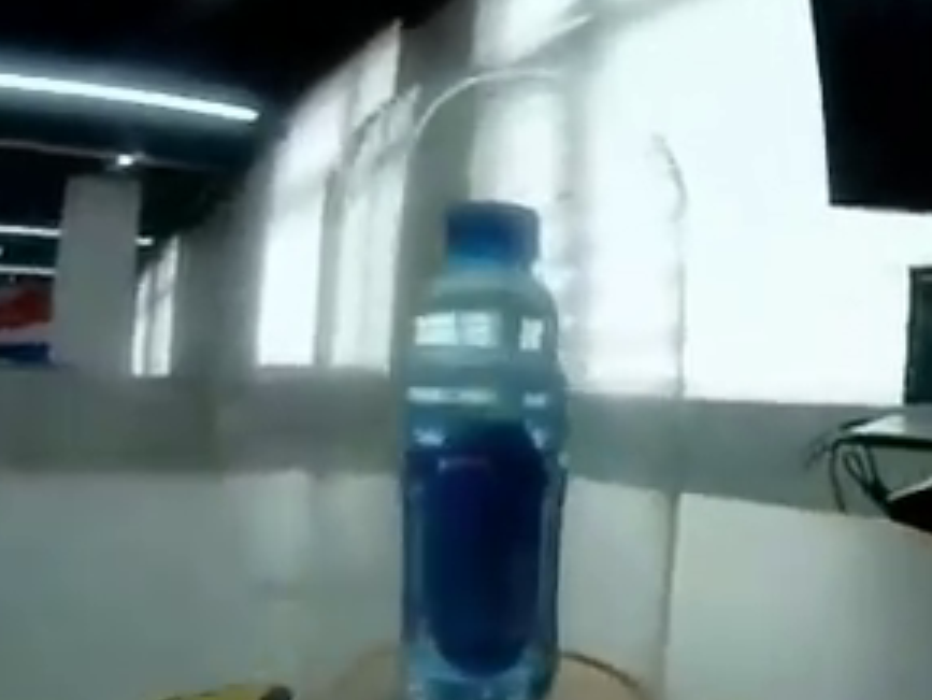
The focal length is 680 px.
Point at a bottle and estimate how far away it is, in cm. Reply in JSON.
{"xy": [488, 424], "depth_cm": 25.7}
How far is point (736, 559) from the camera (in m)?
0.625
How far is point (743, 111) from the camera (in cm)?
148.1
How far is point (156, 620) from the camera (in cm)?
39.7
